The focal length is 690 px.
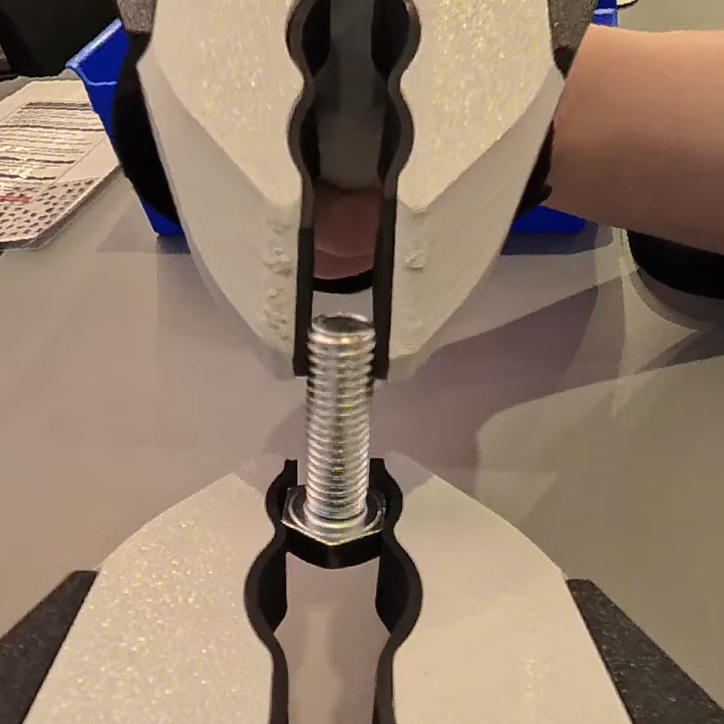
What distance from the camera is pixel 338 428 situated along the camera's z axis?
100 mm

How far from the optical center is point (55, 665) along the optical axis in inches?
2.88

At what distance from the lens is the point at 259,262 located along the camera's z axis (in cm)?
9.8

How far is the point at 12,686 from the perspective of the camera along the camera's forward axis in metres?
0.070

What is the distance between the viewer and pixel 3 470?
0.308m

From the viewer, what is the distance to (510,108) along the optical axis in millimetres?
111

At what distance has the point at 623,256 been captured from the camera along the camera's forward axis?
394 mm
